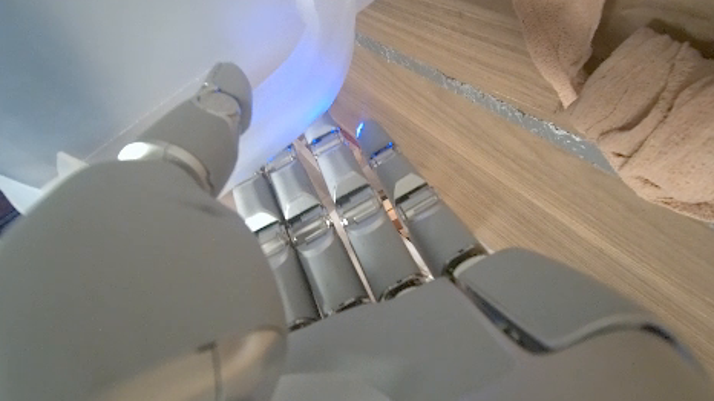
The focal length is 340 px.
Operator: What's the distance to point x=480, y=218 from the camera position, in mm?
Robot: 493
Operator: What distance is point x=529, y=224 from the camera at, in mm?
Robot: 402
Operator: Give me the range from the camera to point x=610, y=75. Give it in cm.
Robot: 18.0
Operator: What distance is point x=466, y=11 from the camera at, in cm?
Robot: 28.7
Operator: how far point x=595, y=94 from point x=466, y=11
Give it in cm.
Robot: 13.9
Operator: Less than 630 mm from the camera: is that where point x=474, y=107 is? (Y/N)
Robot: Y
